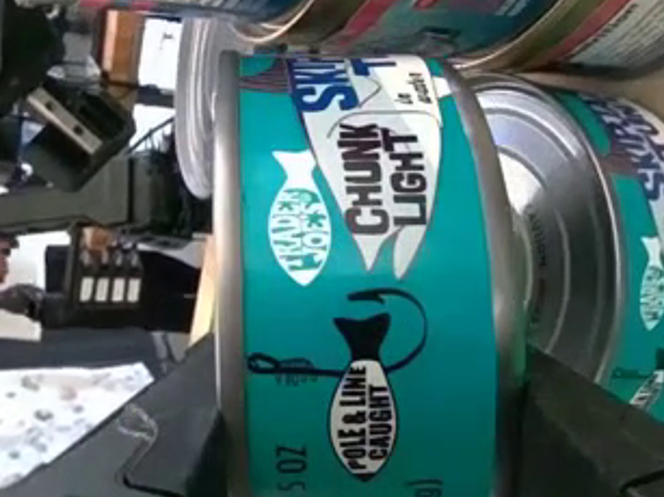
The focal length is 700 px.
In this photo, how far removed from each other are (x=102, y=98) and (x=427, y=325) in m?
0.372

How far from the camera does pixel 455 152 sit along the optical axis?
0.089 metres

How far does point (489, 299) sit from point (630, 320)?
58 millimetres

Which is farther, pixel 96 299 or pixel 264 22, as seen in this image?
pixel 96 299

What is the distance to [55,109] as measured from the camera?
394 mm

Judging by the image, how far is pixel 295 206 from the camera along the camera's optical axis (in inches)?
3.30

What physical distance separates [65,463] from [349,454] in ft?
0.109

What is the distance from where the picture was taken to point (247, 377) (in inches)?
3.17

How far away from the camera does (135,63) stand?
1512mm

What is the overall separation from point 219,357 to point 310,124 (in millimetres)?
31

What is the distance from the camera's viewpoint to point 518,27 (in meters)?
0.127

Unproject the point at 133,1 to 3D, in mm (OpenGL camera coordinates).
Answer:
(-30, 38, -106)

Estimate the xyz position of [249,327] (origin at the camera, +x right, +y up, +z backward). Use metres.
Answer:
(-0.009, -0.009, -0.080)

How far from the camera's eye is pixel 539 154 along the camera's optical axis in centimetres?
13.9

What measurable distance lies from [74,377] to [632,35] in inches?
168.42

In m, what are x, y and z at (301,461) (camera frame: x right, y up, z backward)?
(-0.004, -0.025, -0.083)

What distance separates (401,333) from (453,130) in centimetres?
2.8

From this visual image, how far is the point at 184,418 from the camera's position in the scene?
2.84 inches

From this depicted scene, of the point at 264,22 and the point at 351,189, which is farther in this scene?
the point at 264,22

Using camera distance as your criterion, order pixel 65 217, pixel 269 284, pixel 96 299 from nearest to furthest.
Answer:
pixel 269 284 < pixel 65 217 < pixel 96 299

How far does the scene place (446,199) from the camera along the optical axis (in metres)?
0.086

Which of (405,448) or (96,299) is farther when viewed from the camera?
(96,299)

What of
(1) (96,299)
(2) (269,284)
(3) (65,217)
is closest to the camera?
(2) (269,284)
